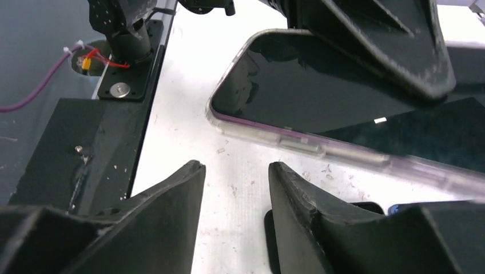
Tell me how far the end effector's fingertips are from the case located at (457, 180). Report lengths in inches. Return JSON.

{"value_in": 4.0}

